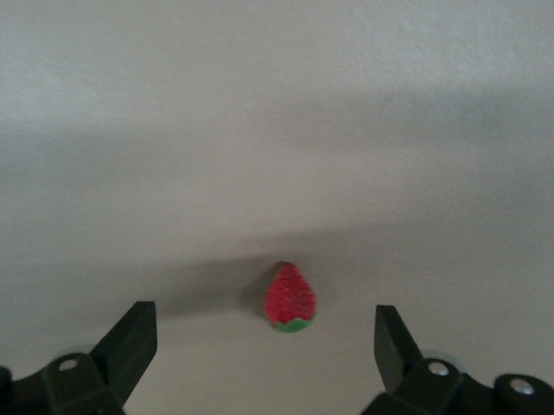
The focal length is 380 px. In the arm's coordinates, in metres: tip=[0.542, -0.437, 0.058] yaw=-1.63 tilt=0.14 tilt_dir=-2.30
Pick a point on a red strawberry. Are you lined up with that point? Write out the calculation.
Red strawberry: at (290, 299)
Where the gripper would land: (260, 270)
Offset right in the picture ≈ 0.015 m
Offset up in the picture ≈ -0.007 m
Picture right, in the arm's axes = (cos(yaw), sin(yaw)) = (cos(-1.63), sin(-1.63)) = (-0.059, -0.998)
Picture up, in the arm's axes = (-sin(yaw), cos(yaw)) = (0.998, -0.059)
Move = offset right × picture right + offset up × picture up = 0.015 × (-0.059, -0.998) + (-0.007) × (0.998, -0.059) = (-0.008, -0.015) m
New position = tip + move = (0.542, -0.437) + (-0.008, -0.015) = (0.534, -0.452) m
Length of the move = √((-0.008)² + (-0.015)²) = 0.017 m
Lined up (within 0.02 m)? 0.017 < 0.02, so yes
